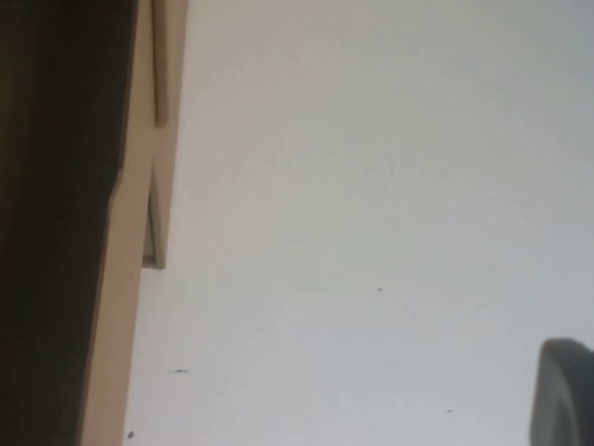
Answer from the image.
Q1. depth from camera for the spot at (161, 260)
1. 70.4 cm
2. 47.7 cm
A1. 2

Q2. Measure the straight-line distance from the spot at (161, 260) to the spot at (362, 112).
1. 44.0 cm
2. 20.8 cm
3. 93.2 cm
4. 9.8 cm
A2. 2

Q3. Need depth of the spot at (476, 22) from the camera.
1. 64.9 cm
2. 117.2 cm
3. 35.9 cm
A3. 1

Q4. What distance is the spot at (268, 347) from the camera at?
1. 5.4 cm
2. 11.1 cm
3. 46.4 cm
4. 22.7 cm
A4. 3

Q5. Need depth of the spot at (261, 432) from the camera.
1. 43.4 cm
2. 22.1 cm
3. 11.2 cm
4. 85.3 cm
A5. 1

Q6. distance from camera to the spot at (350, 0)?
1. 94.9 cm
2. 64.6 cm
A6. 2

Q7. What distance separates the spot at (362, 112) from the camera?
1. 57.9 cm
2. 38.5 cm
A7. 1

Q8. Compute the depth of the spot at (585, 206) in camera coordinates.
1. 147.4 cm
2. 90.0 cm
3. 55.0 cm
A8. 3

